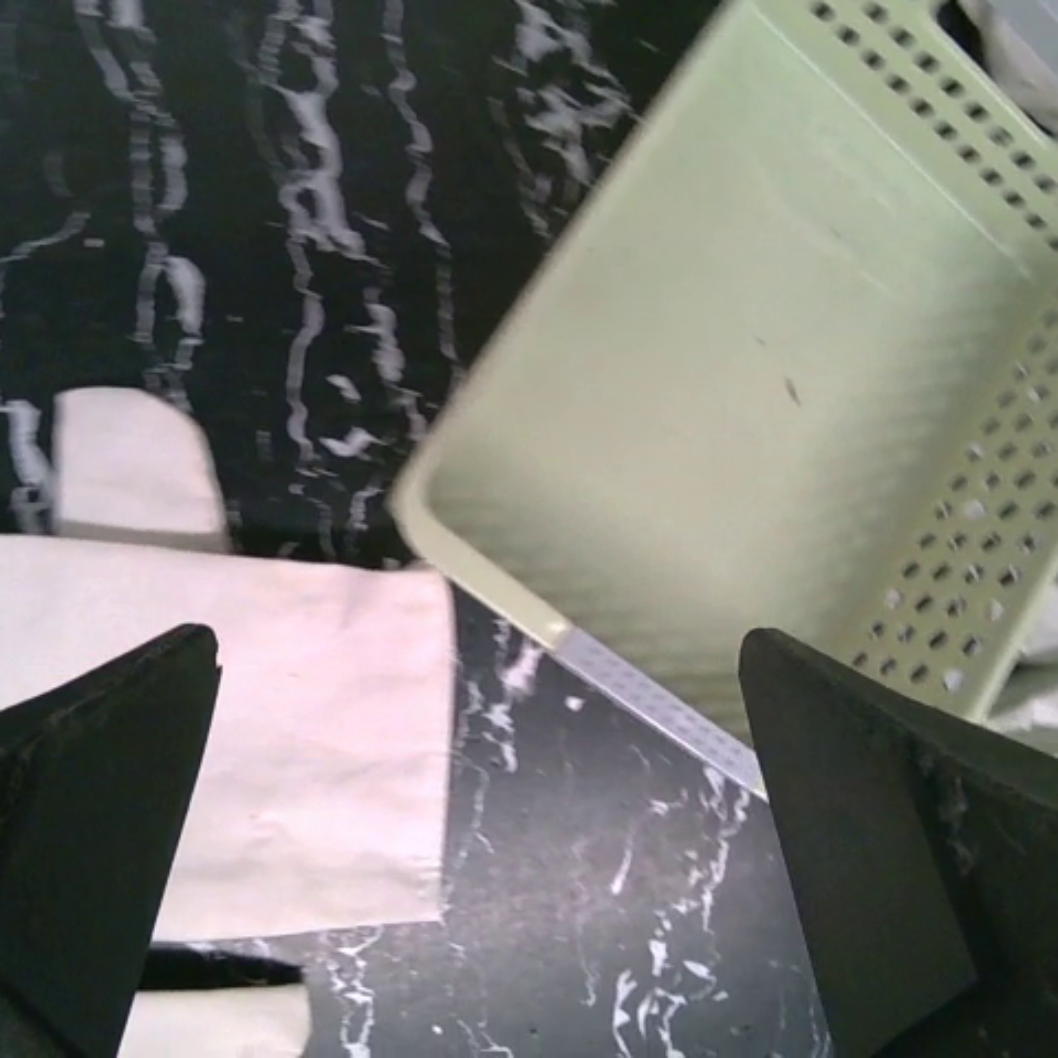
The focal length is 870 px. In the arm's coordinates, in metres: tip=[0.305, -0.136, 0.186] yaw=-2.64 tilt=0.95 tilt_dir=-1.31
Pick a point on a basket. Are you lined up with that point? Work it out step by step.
Basket: at (823, 384)
Where the gripper would land if lowered vertically: (340, 607)
Gap right in the image ≈ 0.204 m
Gap up in the image ≈ 0.092 m
Image right, in the arm's axes = (cos(yaw), sin(yaw)) = (cos(-2.64), sin(-2.64)) = (-0.877, -0.481)
Image up, in the arm's axes = (-sin(yaw), cos(yaw)) = (0.481, -0.877)
Move = gap right × image right + gap up × image up = 0.204 × (-0.877, -0.481) + 0.092 × (0.481, -0.877) = (-0.135, -0.179) m
Goal = tip + move = (0.305, -0.136) + (-0.135, -0.179) = (0.170, -0.315) m
Distance to move = √((-0.135)² + (-0.179)²) = 0.224 m
Lined up (within 0.02 m)? 0.224 ≥ 0.02, so no
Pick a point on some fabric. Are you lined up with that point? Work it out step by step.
Fabric: at (314, 827)
Where the gripper would land if lowered vertically: (340, 607)
Gap right in the image ≈ -0.008 m
Gap up in the image ≈ -0.078 m
Image right, in the arm's axes = (cos(yaw), sin(yaw)) = (cos(-2.64), sin(-2.64)) = (-0.877, -0.481)
Image up, in the arm's axes = (-sin(yaw), cos(yaw)) = (0.481, -0.877)
Move = gap right × image right + gap up × image up = -0.008 × (-0.877, -0.481) + (-0.078) × (0.481, -0.877) = (-0.031, 0.072) m
Goal = tip + move = (0.305, -0.136) + (-0.031, 0.072) = (0.274, -0.064) m
Distance to move = √((-0.031)² + 0.072²) = 0.078 m
Lined up (within 0.02 m)? 0.078 ≥ 0.02, so no
